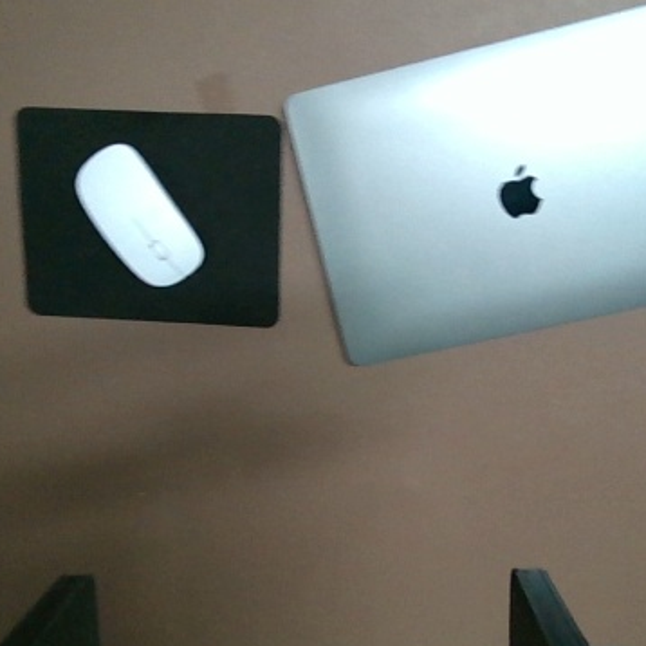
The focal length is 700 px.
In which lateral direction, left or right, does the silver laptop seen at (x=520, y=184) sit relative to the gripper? The answer is right.
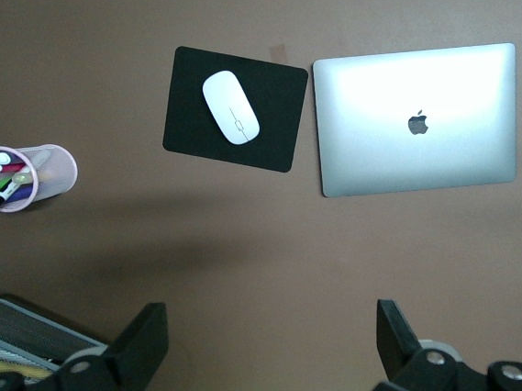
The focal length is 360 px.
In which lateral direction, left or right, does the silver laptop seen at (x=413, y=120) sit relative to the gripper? The answer is right.
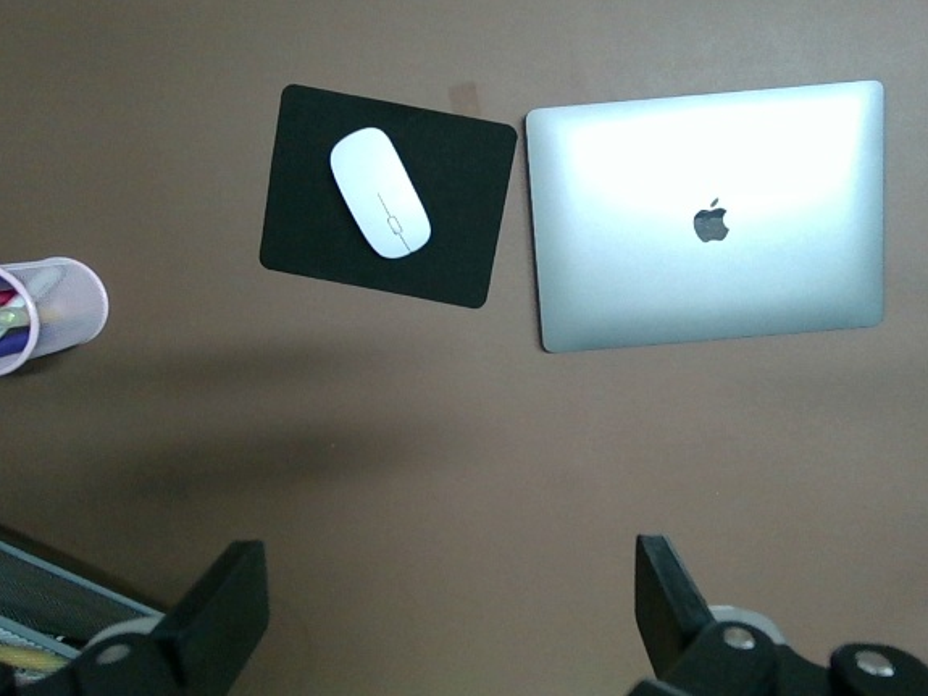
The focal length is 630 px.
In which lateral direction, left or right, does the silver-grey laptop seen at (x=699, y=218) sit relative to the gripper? The answer is right.
